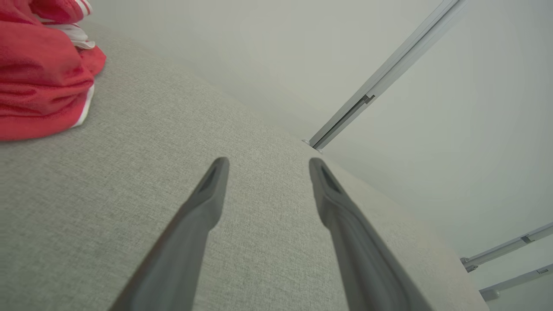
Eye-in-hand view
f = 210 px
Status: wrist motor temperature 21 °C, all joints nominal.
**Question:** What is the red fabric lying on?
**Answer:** It's lying on the grey textured surface.

**Question:** How far apart are point x=293, y=192 and the garment seen at x=41, y=73 in real space, point to point?
**Answer:** Approximately 28.5 centimeters.

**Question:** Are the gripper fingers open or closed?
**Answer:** Open.

**Question:** Depth difference? point x=362, y=14 vs. point x=83, y=176.
**Answer:** About 38.7 centimeters.

**Question:** Say the depth of point x=293, y=192.
**Answer:** Somewhere near 31.2 centimeters.

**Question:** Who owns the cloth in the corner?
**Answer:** Can't tell from the photo.

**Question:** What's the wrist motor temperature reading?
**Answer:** The wrist motor temperature is 21 °C.

